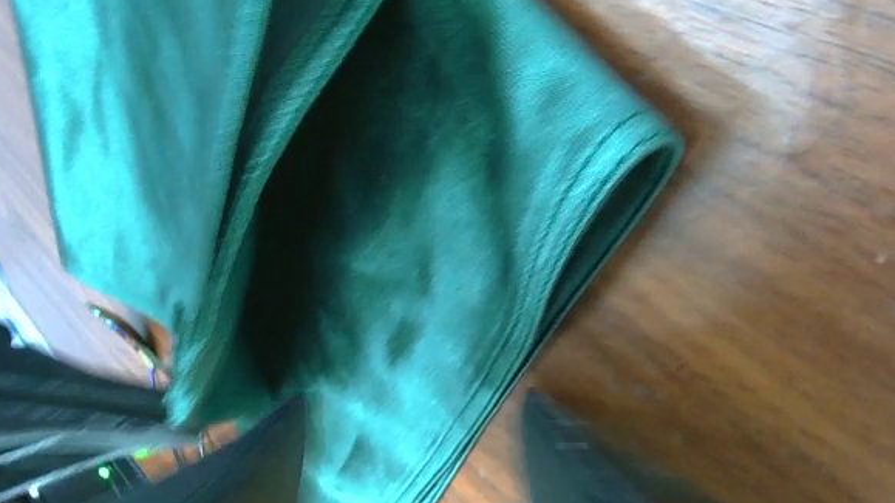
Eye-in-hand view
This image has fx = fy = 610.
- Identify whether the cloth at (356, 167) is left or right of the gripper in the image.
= left
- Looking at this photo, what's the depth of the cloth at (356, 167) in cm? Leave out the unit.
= 15.5
